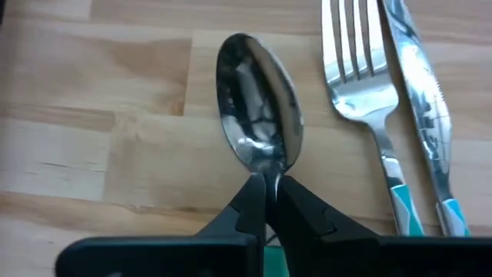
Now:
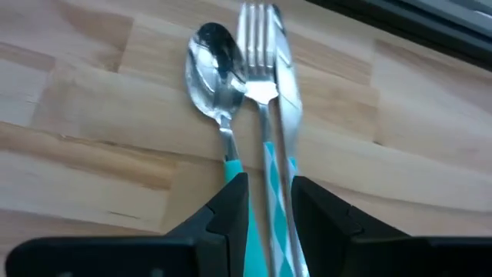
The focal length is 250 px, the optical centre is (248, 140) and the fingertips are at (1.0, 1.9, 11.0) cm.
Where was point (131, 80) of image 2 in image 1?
[201, 121]
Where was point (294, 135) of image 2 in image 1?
[445, 160]
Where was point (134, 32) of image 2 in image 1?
[194, 58]
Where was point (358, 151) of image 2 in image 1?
out of view
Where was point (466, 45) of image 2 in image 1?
out of view
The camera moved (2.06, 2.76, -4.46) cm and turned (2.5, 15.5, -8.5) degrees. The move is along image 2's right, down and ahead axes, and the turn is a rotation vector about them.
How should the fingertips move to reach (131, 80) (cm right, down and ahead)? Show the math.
Match in image 1: (201, 121)
Lens distortion: small
With the camera's turn undone = (201, 121) rotated by (-2.5, -15.5, 8.5) degrees = (129, 118)
Shift in y = 118 − 80 = 38 px
Pixels from centre = 118 − 140 = -22 px
Depth = (focal length × move down − pixels from centre × move ahead) ÷ shift = (250 × 2.76 − (-22) × (-4.46)) ÷ 38 = (690 − 98.12) ÷ 38 = 591.88 ÷ 38 = 15.6 cm
Right of the camera = (x − centre x) × depth ÷ focal length = (131 − 248) × 15.6 ÷ 250 = -7.3 cm
Down from the camera = (y − centre y) × depth ÷ focal length = (80 − 140) × 15.6 ÷ 250 = -3.7 cm
Offset = (right, down, depth) − fingertips = (-7.3, -3.7, 15.6) − (1.0, 1.9, 11.0) = (-8.3, -5.6, 4.6) cm
If I closed now, would that point be between the fingertips? no
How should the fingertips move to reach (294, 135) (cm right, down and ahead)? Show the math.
Match in image 1: (445, 160)
Lens distortion: small
With the camera's turn undone = (445, 160) rotated by (-2.5, -15.5, 8.5) degrees = (349, 188)
Shift in x = 349 − 294 = 55 px
Pixels from centre = 349 − 248 = 101 px
Depth = (focal length × move right − pixels from centre × move ahead) ÷ shift = (250 × 2.06 − 101 × (-4.46)) ÷ 55 = (515 − (-450.46)) ÷ 55 = 965.46 ÷ 55 = 17.6 cm
Right of the camera = (x − centre x) × depth ÷ focal length = (294 − 248) × 17.6 ÷ 250 = 3.2 cm
Down from the camera = (y − centre y) × depth ÷ focal length = (135 − 140) × 17.6 ÷ 250 = -0.4 cm
Offset = (right, down, depth) − fingertips = (3.2, -0.4, 17.6) − (1.0, 1.9, 11.0) = (2.2, -2.3, 6.6) cm
If I closed now, would that point be between the fingertips? no
